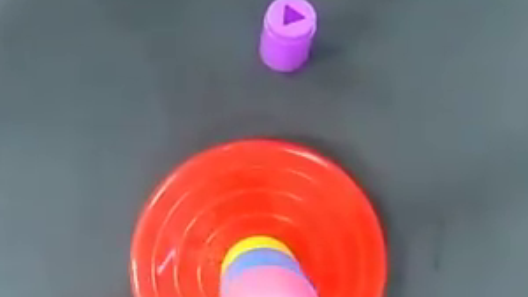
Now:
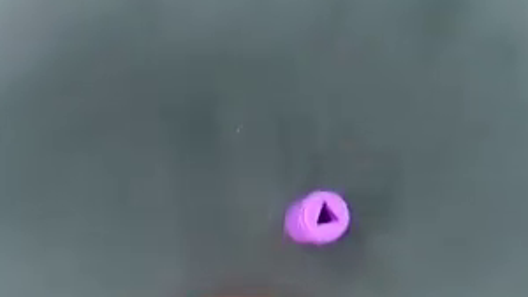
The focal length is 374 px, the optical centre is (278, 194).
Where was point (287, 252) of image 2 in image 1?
[269, 83]
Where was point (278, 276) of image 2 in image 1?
[265, 108]
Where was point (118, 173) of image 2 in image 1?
[89, 59]
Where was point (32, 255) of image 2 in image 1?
[20, 166]
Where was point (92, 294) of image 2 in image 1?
[81, 181]
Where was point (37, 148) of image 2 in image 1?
[12, 68]
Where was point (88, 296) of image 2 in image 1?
[78, 184]
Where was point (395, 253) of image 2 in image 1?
[382, 66]
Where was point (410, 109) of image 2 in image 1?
out of view
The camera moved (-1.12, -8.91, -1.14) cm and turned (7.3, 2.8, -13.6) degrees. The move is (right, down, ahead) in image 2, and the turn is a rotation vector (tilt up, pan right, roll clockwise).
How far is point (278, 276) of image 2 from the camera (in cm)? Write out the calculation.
In image 1: (265, 108)
Lens distortion: small
Without the rotation = (265, 108) rotated by (-7.3, -2.8, 13.6) degrees = (262, 154)
Parallax in y = 154 - 276 = -122 px
Pixels from centre = 154 - 194 = -40 px
Depth = (focal length * move down - pixels from centre * move ahead) / parallax = (374 * (-8.91) - (-40) * (-1.14)) / (-122) = (-3332.34 - 45.6) / (-122) = -3377.94 / (-122) = 27.7 cm
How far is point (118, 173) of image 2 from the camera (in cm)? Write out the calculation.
In image 1: (89, 59)
Lens distortion: too large to triangulate
Depth by eye: about 26.4 cm
